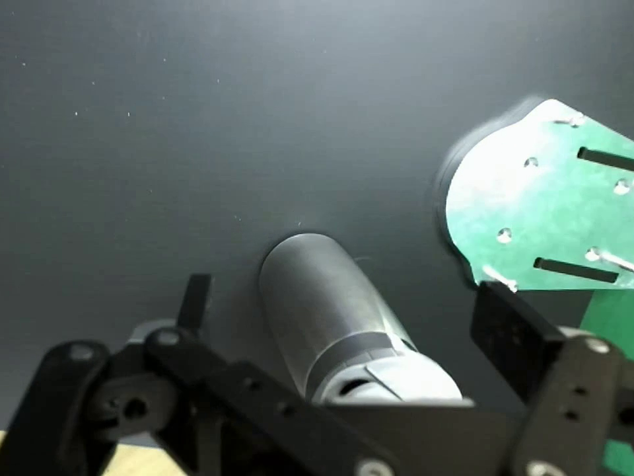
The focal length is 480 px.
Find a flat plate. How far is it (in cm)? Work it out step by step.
Location: (556, 211)
Edges: (555, 290), (558, 100)
Size in pixels = sqrt((558 - 555)**2 + (290 - 100)**2) = 190 px
True size ~ 19.1 cm
Distance = focal length * true size / size in pixels = 480 * 19.1 / 190 = 48.3 cm
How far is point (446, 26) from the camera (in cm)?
43.6
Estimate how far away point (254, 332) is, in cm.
50.5
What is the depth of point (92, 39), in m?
0.410
